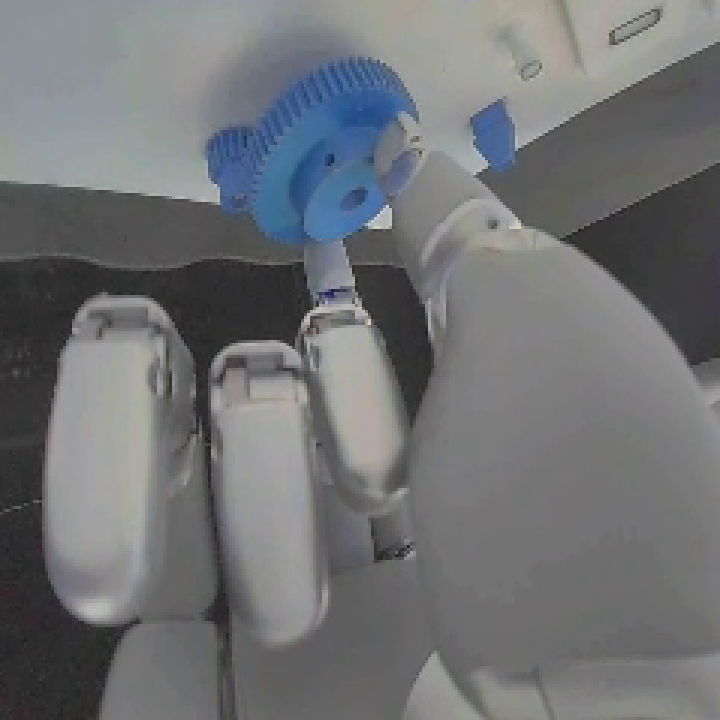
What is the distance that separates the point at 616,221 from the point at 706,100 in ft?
1.202

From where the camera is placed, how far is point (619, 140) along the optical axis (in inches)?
9.94

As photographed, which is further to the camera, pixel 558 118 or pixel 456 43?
pixel 558 118

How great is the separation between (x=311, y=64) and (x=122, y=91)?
0.061m

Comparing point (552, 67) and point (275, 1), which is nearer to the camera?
point (275, 1)

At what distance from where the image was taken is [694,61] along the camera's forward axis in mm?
155

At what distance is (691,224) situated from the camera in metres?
0.469

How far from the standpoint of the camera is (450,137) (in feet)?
0.637

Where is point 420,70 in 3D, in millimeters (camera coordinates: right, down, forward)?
(20, -89, 139)

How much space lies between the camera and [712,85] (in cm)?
18.5

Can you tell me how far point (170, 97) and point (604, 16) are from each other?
15.6 centimetres

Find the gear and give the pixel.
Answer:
(314, 158)

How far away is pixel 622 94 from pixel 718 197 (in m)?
0.456

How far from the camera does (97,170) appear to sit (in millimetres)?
132

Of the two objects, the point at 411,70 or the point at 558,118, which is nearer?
the point at 411,70

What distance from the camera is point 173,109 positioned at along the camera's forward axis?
0.119 meters

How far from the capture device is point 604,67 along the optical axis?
143 millimetres

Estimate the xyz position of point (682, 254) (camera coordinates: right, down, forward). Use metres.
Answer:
(0.501, -0.127, 0.493)
